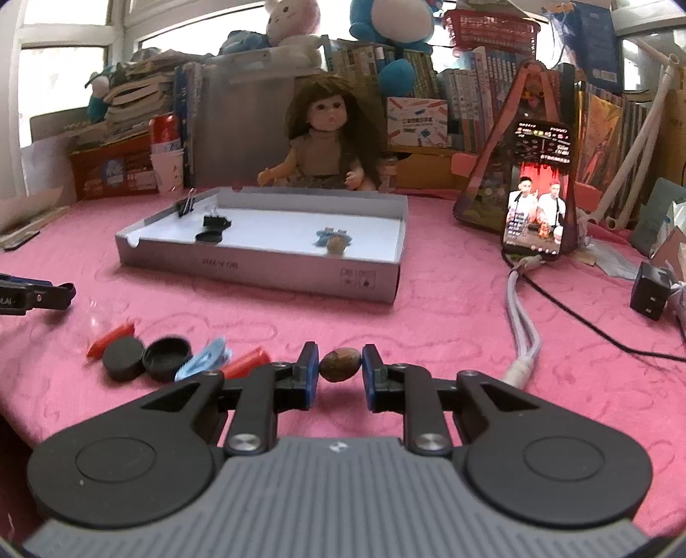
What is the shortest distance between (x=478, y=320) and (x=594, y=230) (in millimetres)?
405

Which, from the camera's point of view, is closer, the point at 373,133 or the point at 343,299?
the point at 343,299

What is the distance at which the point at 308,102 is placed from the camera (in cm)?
48.0

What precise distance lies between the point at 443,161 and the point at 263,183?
34.1 centimetres

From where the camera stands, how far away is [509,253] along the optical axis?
34.4 centimetres

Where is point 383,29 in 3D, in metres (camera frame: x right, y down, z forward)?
(0.092, -0.511, 0.524)

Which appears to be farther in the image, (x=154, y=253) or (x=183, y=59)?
(x=183, y=59)

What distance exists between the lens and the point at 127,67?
59.1cm

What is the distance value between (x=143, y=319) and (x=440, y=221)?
39.8cm

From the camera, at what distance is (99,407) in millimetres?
139

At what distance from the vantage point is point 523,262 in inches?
11.28

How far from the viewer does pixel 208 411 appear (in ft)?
0.234

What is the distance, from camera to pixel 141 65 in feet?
1.748

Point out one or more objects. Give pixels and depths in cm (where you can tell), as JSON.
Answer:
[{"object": "grey cable", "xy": [521, 318]}, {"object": "blue clip", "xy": [205, 364]}, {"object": "black charger", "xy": [650, 292]}, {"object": "small brown nut", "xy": [341, 364], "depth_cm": 13.9}, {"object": "stand", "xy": [489, 179], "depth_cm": 39.0}]

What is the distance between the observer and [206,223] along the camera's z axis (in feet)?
1.281

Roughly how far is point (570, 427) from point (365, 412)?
0.390 feet

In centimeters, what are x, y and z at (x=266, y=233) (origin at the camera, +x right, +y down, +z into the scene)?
(-9.0, -4.9, 38.4)

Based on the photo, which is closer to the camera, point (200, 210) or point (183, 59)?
point (200, 210)
